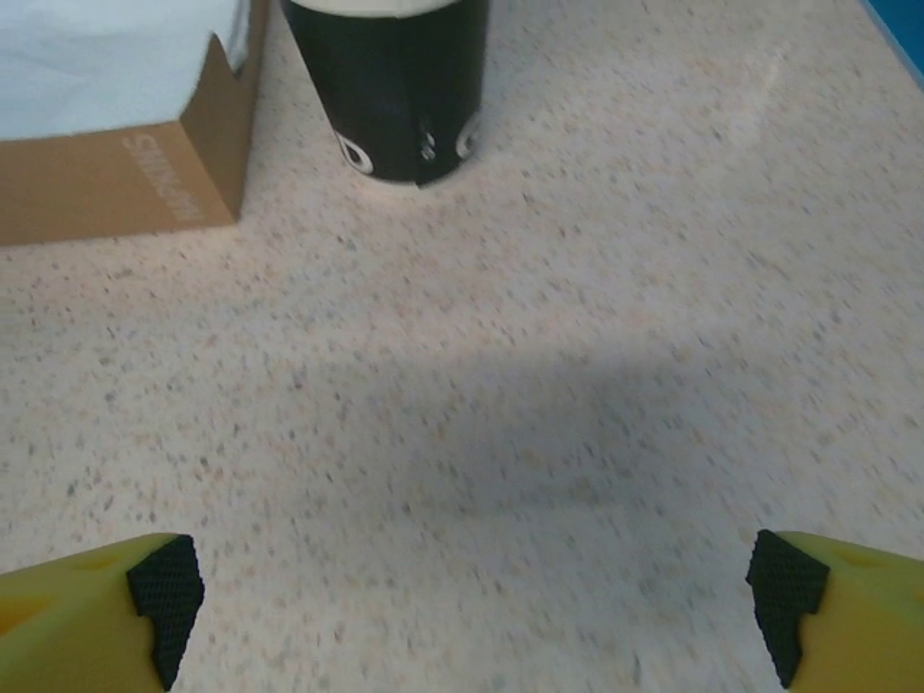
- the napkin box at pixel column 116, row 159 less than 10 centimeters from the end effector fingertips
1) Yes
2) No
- 2)
